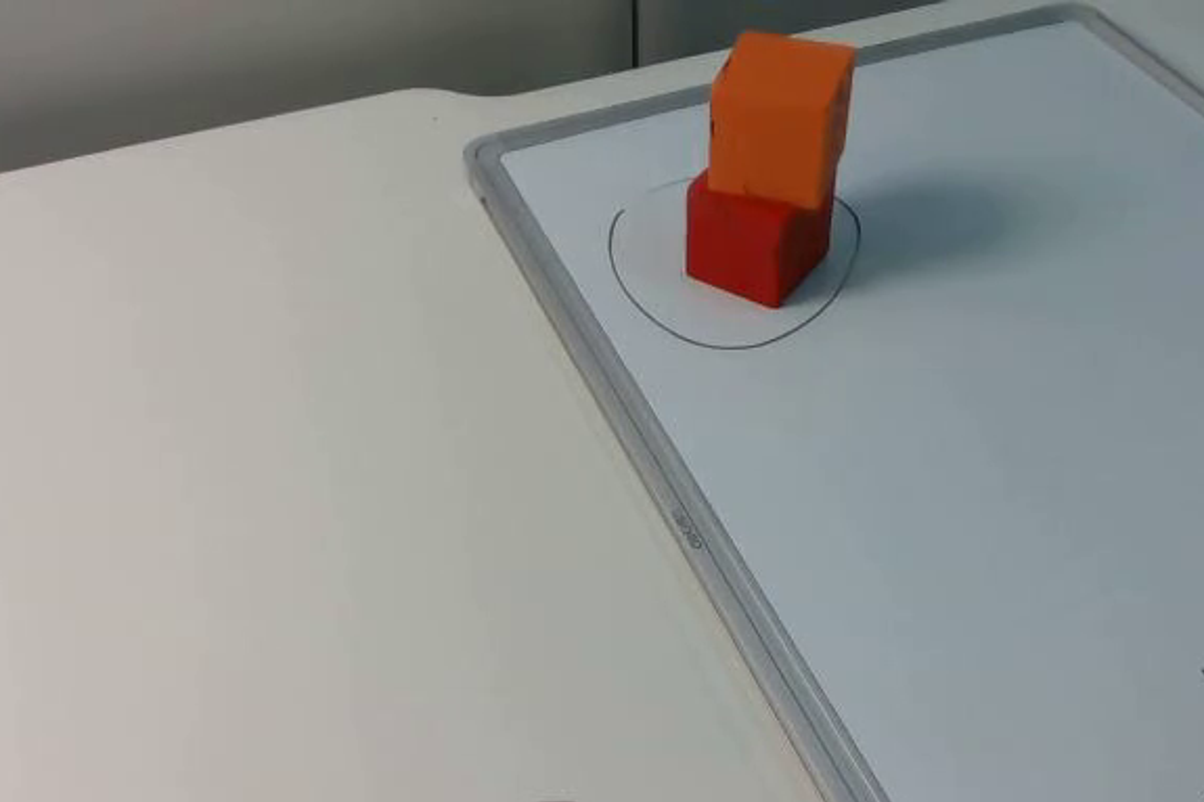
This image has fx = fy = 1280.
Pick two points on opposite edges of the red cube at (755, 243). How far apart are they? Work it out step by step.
True size ~ 6.9 cm
Edge pixels: (687, 229), (824, 257)
Size in the image = sqrt((824 - 687)**2 + (257 - 229)**2) = 140 px
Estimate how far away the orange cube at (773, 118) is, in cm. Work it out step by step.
True size ~ 5.8 cm
Edge pixels: (711, 109), (845, 130)
Size in the image = sqrt((845 - 711)**2 + (130 - 109)**2) = 136 px
Depth = focal length * true size / size in the image = 1280 * 5.8 / 136 = 54.6 cm
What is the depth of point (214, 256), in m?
0.635
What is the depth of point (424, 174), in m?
0.680
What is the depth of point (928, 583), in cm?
48.9
